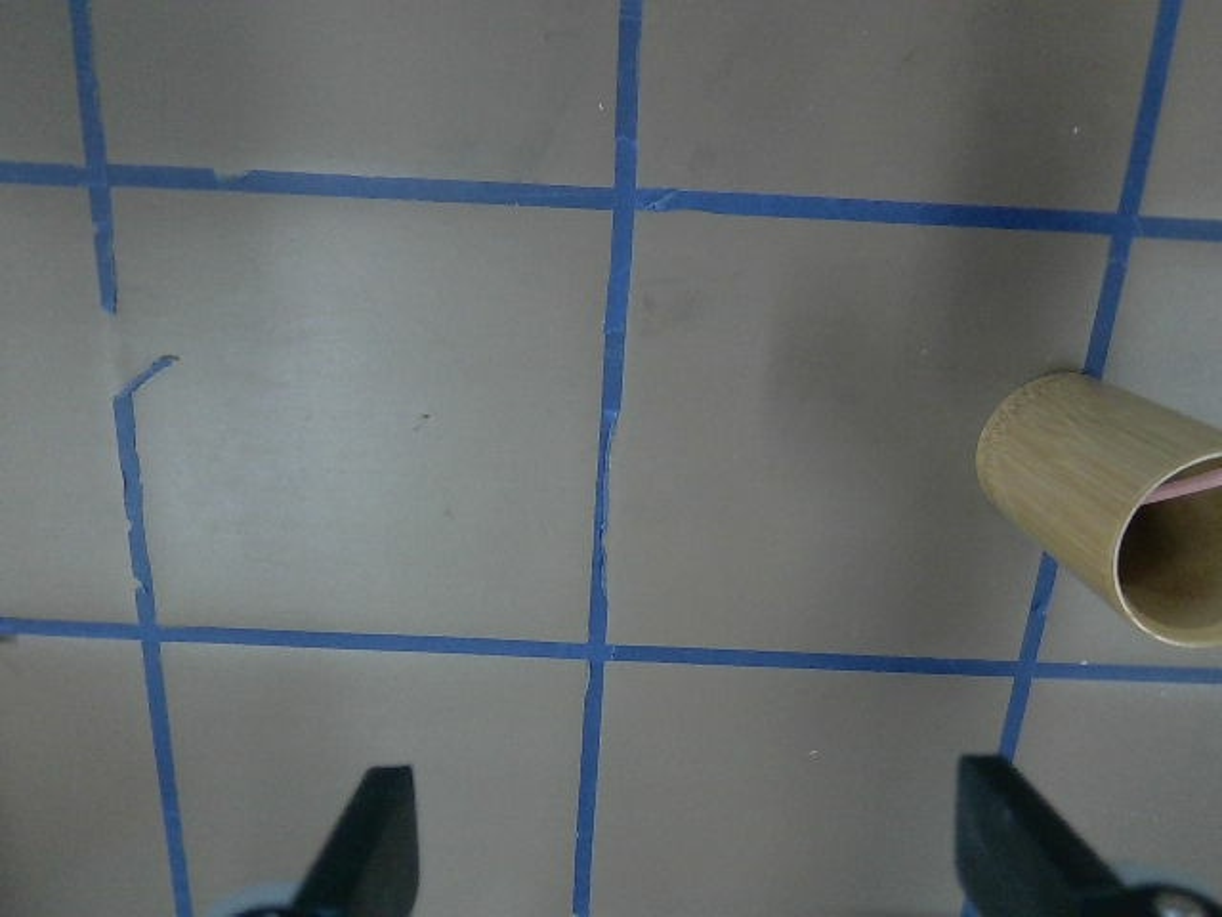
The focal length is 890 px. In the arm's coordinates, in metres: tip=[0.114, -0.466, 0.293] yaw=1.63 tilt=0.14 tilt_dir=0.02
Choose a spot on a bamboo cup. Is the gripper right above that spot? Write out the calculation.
Bamboo cup: at (1075, 453)
Spot straight below the gripper: (641, 425)
Offset right in the picture ≈ 0.179 m
Offset up in the picture ≈ 0.000 m
Picture right, in the arm's axes = (cos(yaw), sin(yaw)) = (cos(1.63), sin(1.63)) = (-0.059, 0.998)
Picture up, in the arm's axes = (-sin(yaw), cos(yaw)) = (-0.998, -0.059)
Move = offset right * picture right + offset up * picture up = 0.179 * (-0.059, 0.998) + 0.000 * (-0.998, -0.059) = (-0.011, 0.179) m
Goal = tip + move = (0.114, -0.466) + (-0.011, 0.179) = (0.103, -0.287) m
Distance to move = sqrt((-0.011)^2 + 0.179^2) = 0.179 m
Lined up (within 0.02 m)? 0.179 >= 0.02, so no
